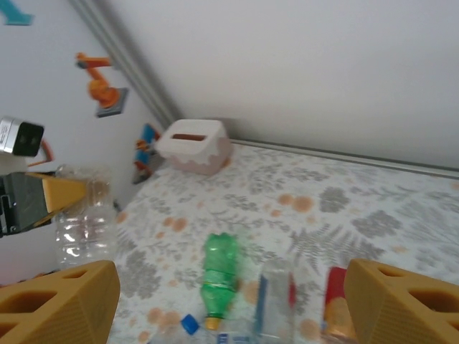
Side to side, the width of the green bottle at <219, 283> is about 6 cm.
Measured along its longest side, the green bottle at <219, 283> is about 16 cm.
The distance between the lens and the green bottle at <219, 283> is 47 cm.
